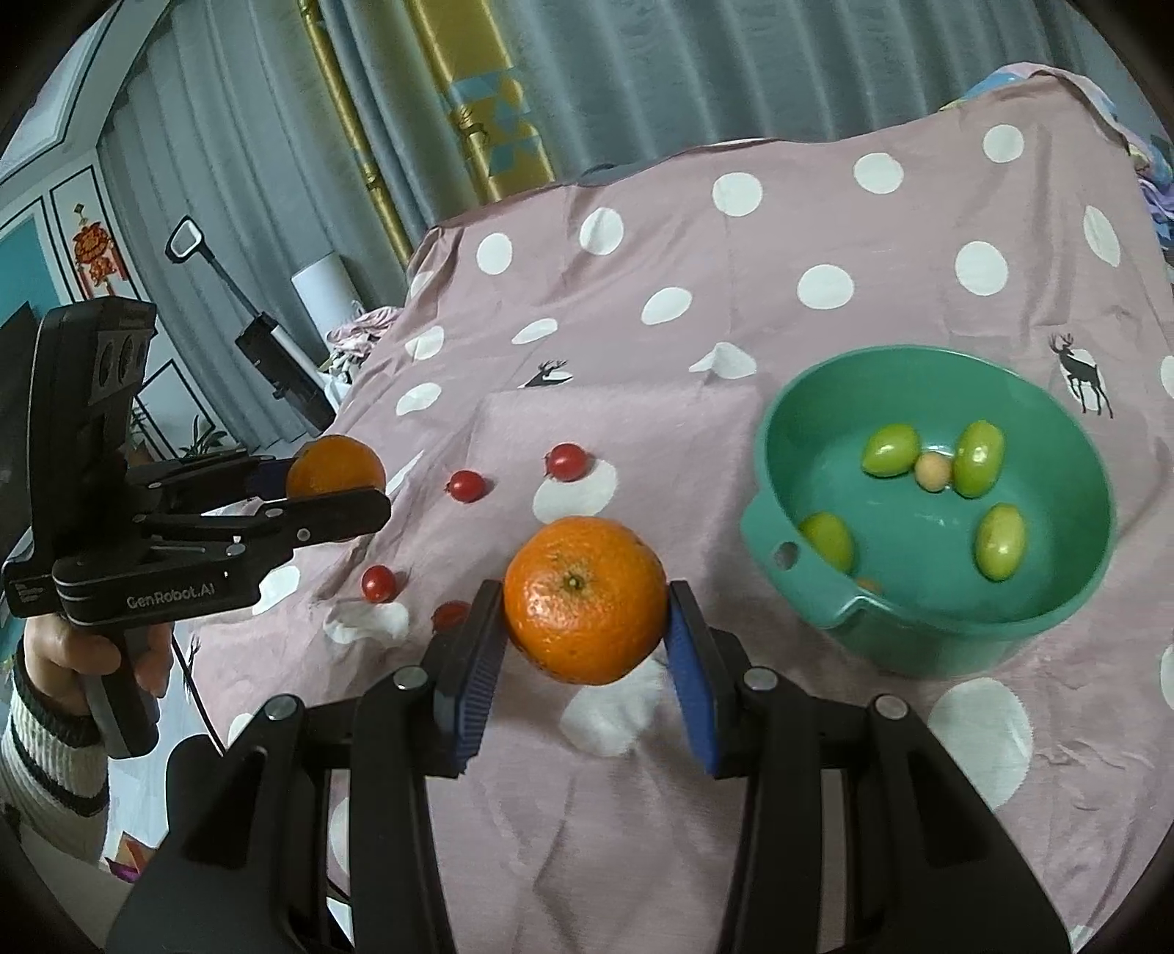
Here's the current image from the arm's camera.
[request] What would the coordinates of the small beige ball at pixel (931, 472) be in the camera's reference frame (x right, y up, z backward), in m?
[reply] (0.213, 0.004, -0.221)
